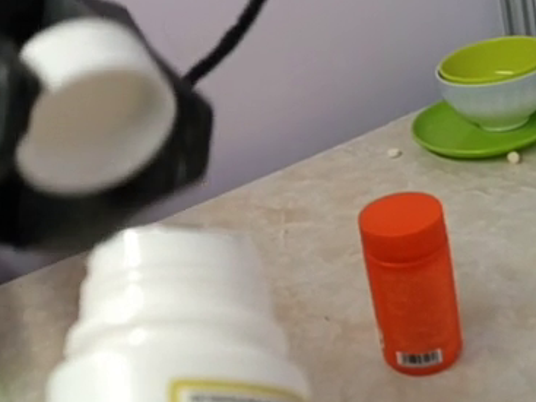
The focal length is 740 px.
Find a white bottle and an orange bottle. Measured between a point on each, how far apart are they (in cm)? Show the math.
White bottle: pixel (175, 350), depth ≈ 7.9 cm
Orange bottle: pixel (402, 228), depth ≈ 41.6 cm
Offset in the image plane ≈ 14.4 cm
Depth offset = 41.6 - 7.9 = 33.7 cm
Distance = sqrt(offset in the image plane^2 + depth offset^2) = sqrt(14.4^2 + 33.7^2) = 36.6 cm
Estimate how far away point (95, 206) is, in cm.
15.7
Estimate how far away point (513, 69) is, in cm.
72.7
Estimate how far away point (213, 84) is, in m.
0.80
